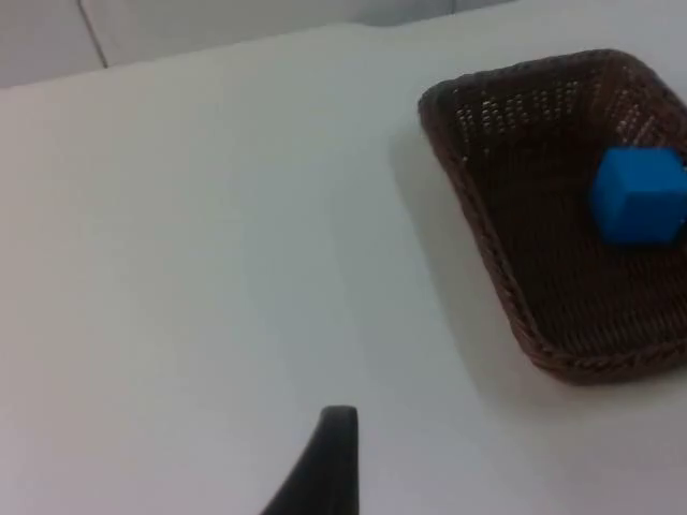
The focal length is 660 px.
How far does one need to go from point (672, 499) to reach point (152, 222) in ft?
1.372

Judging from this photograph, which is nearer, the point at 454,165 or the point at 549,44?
the point at 454,165

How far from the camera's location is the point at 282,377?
43.8 centimetres

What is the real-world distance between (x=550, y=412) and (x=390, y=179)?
24.7 cm

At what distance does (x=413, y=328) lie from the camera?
1.514ft

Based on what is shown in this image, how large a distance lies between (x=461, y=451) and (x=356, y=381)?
0.263 ft

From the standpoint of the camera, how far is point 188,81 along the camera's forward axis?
2.246 ft

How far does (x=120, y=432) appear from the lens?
1.367 ft

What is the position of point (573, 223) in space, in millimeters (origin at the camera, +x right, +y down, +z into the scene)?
(174, -35, 509)

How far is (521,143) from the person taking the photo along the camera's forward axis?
577mm

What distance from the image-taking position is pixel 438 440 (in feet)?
1.314

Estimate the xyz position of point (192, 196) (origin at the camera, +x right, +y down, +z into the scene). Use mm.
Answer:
(-133, -62, 565)

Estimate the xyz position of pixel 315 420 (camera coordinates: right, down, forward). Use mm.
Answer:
(-21, 95, 415)

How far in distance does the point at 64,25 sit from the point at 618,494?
2.101 ft

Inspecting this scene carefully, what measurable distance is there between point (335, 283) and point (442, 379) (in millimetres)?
112

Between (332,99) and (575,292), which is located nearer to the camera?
(575,292)

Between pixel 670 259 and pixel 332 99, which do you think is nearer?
pixel 670 259

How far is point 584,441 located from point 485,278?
14.0 cm

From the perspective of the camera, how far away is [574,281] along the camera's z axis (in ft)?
1.548

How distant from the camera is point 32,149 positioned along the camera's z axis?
2.039ft

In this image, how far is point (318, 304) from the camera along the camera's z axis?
478mm
